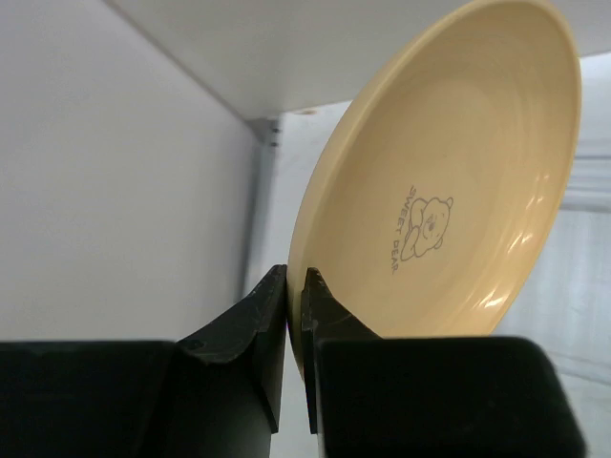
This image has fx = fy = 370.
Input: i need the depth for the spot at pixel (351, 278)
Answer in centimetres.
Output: roughly 16.2 centimetres
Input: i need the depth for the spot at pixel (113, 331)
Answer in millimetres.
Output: roughly 481 millimetres
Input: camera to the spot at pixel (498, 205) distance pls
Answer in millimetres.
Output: roughly 220 millimetres
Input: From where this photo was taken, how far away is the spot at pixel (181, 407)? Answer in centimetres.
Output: roughly 3.9 centimetres
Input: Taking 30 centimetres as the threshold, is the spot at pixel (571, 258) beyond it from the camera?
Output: yes
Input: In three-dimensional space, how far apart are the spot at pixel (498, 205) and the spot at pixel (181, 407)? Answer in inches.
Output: roughly 8.8 inches
